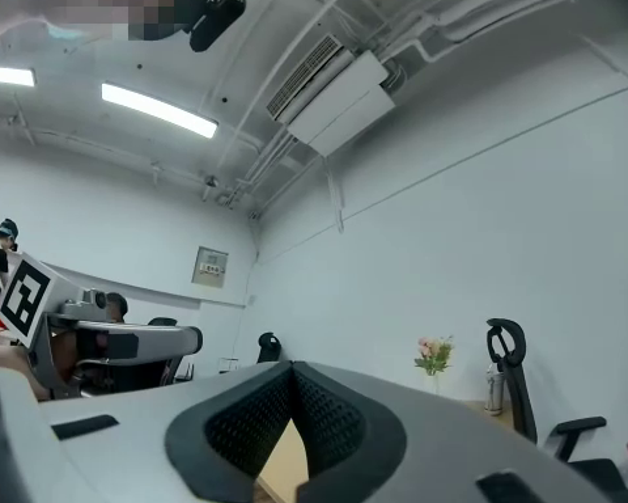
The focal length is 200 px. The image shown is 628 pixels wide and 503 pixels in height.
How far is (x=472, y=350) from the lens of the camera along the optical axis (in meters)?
0.816

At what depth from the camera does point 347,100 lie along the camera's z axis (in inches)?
57.10

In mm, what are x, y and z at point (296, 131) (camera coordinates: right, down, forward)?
(-153, -1151, 1754)

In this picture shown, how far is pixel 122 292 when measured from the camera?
180.6 centimetres

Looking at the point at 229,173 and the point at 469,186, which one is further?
the point at 229,173

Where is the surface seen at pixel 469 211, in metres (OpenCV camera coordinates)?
(0.936, -0.252, 1.040)

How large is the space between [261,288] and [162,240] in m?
1.550

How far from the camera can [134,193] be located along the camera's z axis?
6.964ft

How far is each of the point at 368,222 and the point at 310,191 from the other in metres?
1.052

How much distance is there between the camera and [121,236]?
189.3cm

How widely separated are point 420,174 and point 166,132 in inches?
114.87

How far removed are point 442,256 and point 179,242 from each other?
9.766 feet

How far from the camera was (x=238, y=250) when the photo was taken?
3.019m

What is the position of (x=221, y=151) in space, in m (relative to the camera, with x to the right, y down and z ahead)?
(-1.211, -1.368, 2.363)

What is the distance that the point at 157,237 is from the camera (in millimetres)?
2235

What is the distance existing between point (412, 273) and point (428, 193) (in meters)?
0.571

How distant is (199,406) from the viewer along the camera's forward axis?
1.90 inches

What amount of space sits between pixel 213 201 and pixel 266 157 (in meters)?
1.270

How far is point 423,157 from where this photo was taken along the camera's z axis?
4.491ft

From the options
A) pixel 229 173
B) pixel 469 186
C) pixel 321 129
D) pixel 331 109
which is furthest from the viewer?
pixel 229 173

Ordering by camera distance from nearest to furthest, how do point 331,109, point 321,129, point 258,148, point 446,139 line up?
point 446,139 < point 331,109 < point 321,129 < point 258,148

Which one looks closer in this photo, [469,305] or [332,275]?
[469,305]

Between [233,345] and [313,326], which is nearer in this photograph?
[313,326]
